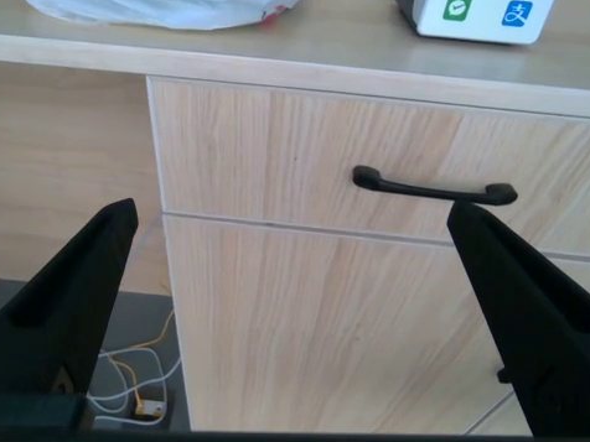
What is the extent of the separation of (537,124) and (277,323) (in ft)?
1.004

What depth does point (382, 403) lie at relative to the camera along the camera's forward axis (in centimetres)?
57.6

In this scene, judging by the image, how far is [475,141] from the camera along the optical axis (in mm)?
300

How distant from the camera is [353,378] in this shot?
53.4 cm

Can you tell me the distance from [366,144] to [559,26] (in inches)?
9.01

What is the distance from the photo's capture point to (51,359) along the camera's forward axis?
0.072 metres

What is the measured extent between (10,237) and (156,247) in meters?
0.400

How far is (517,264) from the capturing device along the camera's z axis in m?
0.103

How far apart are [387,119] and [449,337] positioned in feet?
0.933

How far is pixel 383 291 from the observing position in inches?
16.29

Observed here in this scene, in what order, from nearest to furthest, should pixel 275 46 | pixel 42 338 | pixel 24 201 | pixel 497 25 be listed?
pixel 42 338 < pixel 275 46 < pixel 497 25 < pixel 24 201

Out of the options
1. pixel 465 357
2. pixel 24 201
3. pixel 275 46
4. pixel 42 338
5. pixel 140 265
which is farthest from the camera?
pixel 140 265

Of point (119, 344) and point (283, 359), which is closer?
point (283, 359)

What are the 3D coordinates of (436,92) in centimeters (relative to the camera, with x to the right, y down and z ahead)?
(9.0, -8.2, 27.2)

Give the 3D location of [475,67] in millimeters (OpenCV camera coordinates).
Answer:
(119, -102, 286)

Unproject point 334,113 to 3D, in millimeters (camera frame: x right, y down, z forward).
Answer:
(26, -73, 285)

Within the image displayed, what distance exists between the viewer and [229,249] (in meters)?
0.380

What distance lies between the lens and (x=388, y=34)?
320 mm

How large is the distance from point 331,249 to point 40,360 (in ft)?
1.039

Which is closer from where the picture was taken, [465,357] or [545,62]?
[545,62]

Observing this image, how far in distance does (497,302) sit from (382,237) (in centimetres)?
25.9

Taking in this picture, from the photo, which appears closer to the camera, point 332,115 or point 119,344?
point 332,115

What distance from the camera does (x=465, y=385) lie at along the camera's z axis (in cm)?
53.2
